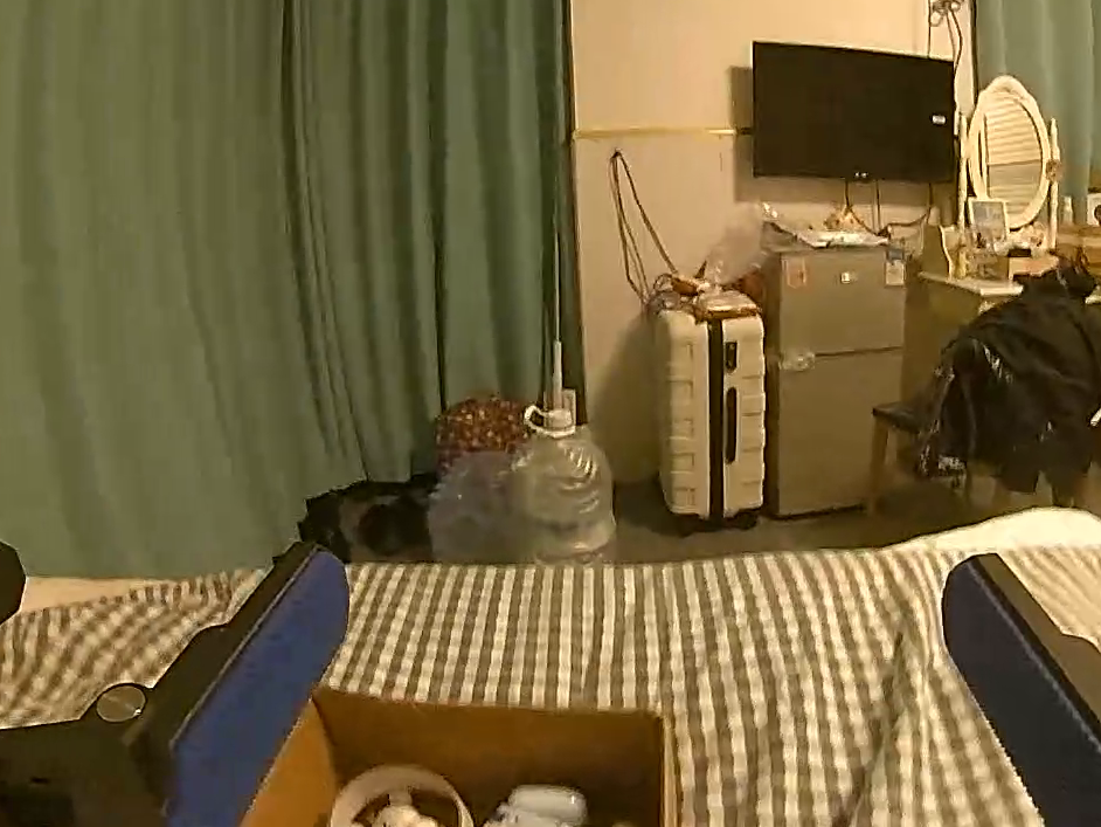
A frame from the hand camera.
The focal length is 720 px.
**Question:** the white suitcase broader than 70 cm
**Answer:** No

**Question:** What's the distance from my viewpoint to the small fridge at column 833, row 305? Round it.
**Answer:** 200 cm

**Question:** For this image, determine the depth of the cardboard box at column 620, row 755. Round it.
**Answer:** 37 cm

